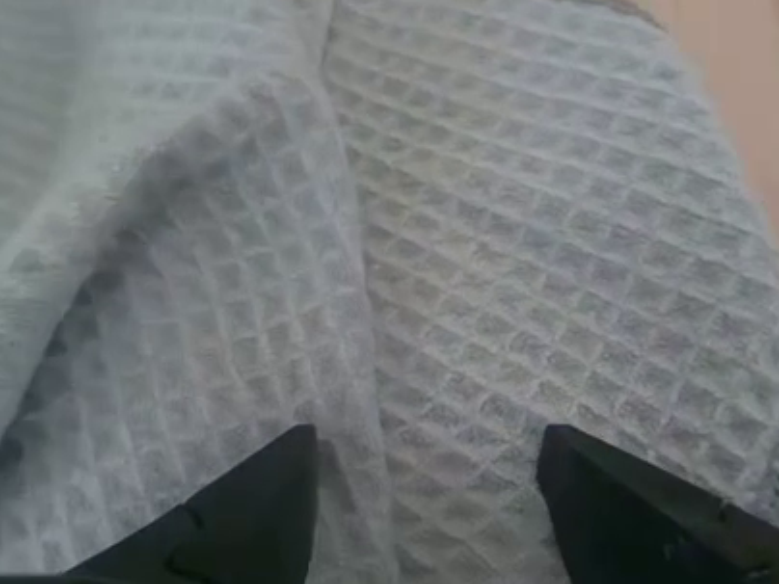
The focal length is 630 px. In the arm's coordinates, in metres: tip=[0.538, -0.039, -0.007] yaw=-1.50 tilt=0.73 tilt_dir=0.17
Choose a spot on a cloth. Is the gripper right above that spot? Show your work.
Cloth: at (166, 222)
Spot straight below the gripper: (432, 447)
Error right in the picture ≈ -0.052 m
Error up in the picture ≈ 0.046 m
Picture right, in the arm's axes = (cos(yaw), sin(yaw)) = (cos(-1.50), sin(-1.50)) = (0.071, -0.997)
Picture up, in the arm's axes = (-sin(yaw), cos(yaw)) = (0.997, 0.071)
Move = error right × picture right + error up × picture up = -0.052 × (0.071, -0.997) + 0.046 × (0.997, 0.071) = (0.042, 0.055) m
New position = tip + move = (0.538, -0.039) + (0.042, 0.055) = (0.580, 0.016) m
Distance to move = √(0.042² + 0.055²) = 0.069 m
Lined up (within 0.02 m)? 0.069 ≥ 0.02, so no
